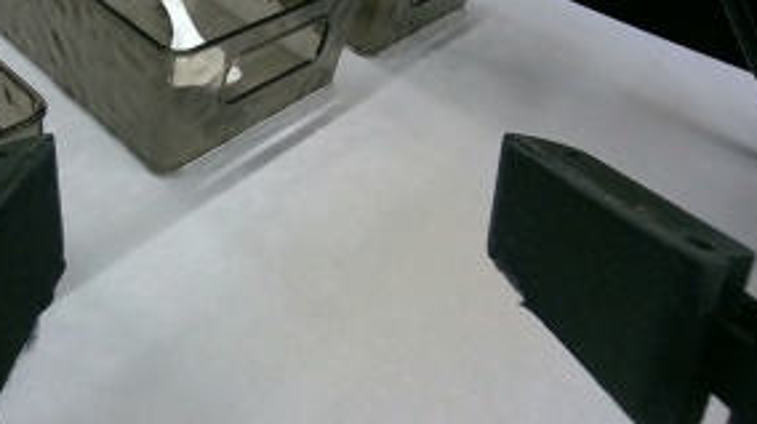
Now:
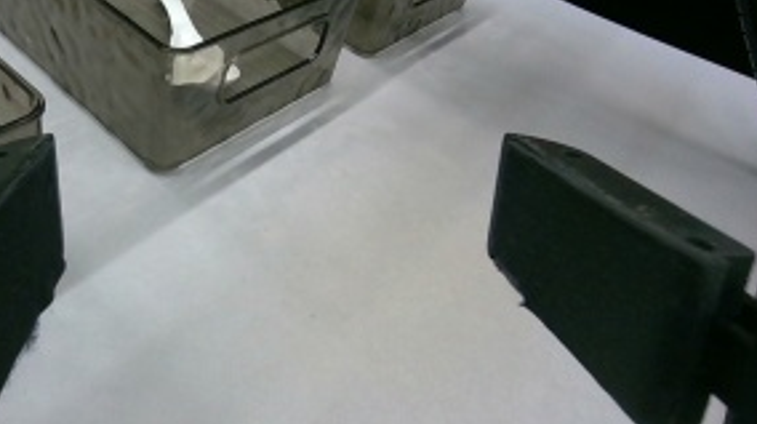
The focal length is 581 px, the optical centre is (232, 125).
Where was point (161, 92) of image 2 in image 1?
[162, 94]
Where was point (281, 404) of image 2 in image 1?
[284, 404]
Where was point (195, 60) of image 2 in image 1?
[196, 62]
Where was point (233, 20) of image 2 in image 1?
[234, 21]
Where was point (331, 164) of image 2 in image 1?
[333, 164]
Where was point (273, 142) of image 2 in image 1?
[275, 143]
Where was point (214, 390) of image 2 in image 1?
[217, 391]
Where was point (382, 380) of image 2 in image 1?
[385, 379]
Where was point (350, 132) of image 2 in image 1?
[352, 132]
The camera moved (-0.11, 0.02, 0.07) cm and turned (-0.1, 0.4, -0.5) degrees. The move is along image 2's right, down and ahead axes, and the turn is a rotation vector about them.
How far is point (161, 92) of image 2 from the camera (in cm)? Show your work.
In image 1: (162, 94)
Lens distortion: small
Corrected for the turn = (162, 94) rotated by (0.1, -0.4, 0.5) degrees = (158, 92)
Parallax in x = 158 - 161 = -3 px, too small to triangulate
Estimated depth ≈ 26.0 cm
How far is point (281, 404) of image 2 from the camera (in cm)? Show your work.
In image 1: (284, 404)
Lens distortion: small
Corrected for the turn = (284, 404) rotated by (0.1, -0.4, 0.5) degrees = (277, 403)
Parallax in x = 277 - 281 = -4 px, too small to triangulate
Estimated depth ≈ 21.6 cm
